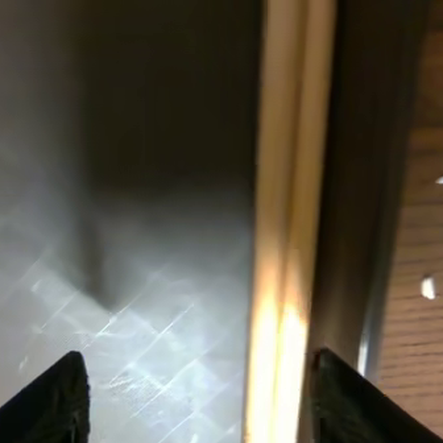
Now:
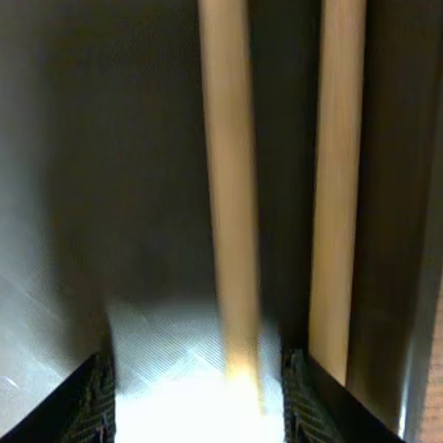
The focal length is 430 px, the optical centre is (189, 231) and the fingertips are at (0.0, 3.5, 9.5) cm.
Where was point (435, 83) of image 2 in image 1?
[394, 86]
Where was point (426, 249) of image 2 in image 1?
[384, 226]
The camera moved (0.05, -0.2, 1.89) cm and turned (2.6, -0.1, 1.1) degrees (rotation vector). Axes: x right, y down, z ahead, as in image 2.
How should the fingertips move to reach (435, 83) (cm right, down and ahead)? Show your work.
In image 1: (394, 86)
Lens distortion: small
Without the rotation = (394, 86) rotated by (-2.6, 0.1, -1.1) degrees = (389, 103)
Disparity in x = 389 − 435 = -46 px
Pixels from centre = 389 − 189 = 200 px
Depth = (focal length × move right − pixels from centre × move ahead) ÷ disparity = (430 × 0.05 − 200 × 1.89) ÷ (-46) = (21.5 − 378) ÷ (-46) = -356.5 ÷ (-46) = 7.8 cm
Right of the camera = (x − centre x) × depth ÷ focal length = (435 − 189) × 7.8 ÷ 430 = 4.5 cm
Down from the camera = (y − centre y) × depth ÷ focal length = (83 − 231) × 7.8 ÷ 430 = -2.7 cm
Offset = (right, down, depth) − fingertips = (4.5, -2.7, 7.8) − (0.0, 3.5, 9.5) = (4.5, -6.2, -1.7) cm
Would closing now pinch that exact spot? no
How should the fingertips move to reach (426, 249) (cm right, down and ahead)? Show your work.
In image 1: (384, 226)
Lens distortion: small
Without the rotation = (384, 226) rotated by (-2.6, 0.1, -1.1) degrees = (385, 242)
Disparity in x = 385 − 426 = -41 px
Pixels from centre = 385 − 189 = 196 px
Depth = (focal length × move right − pixels from centre × move ahead) ÷ disparity = (430 × 0.05 − 196 × 1.89) ÷ (-41) = (21.5 − 370.44) ÷ (-41) = -348.94 ÷ (-41) = 8.5 cm
Right of the camera = (x − centre x) × depth ÷ focal length = (426 − 189) × 8.5 ÷ 430 = 4.7 cm
Down from the camera = (y − centre y) × depth ÷ focal length = (249 − 231) × 8.5 ÷ 430 = 0.4 cm
Offset = (right, down, depth) − fingertips = (4.7, 0.4, 8.5) − (0.0, 3.5, 9.5) = (4.7, -3.1, -1.0) cm
Would closing now pinch that exact spot? no
